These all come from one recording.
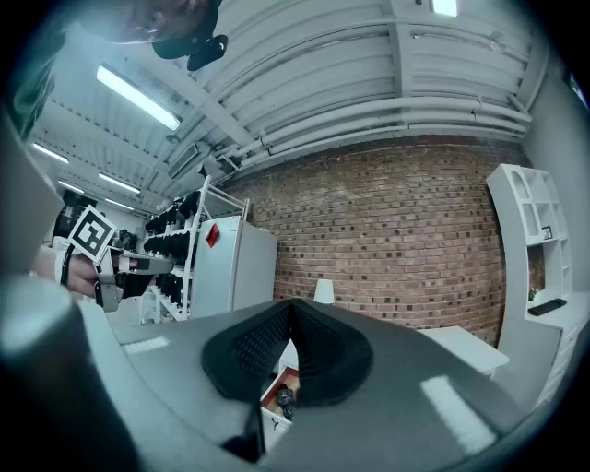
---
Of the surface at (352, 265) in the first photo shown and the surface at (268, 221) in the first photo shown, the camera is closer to the surface at (352, 265) in the first photo shown.
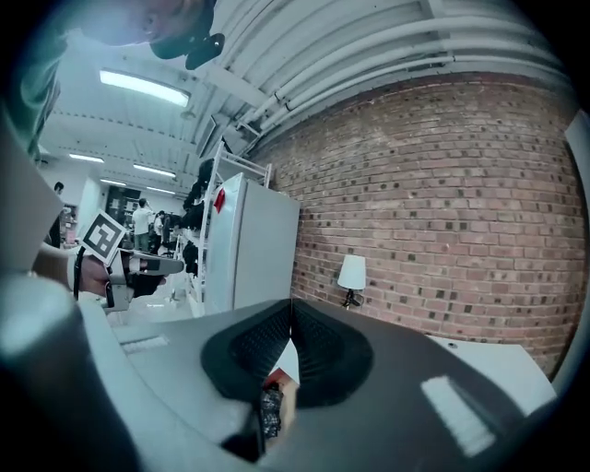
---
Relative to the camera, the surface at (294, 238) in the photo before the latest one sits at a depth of 136 cm.
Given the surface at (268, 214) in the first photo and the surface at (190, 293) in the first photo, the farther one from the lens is the surface at (268, 214) in the first photo.
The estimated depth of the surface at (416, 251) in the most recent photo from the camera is 58 cm.
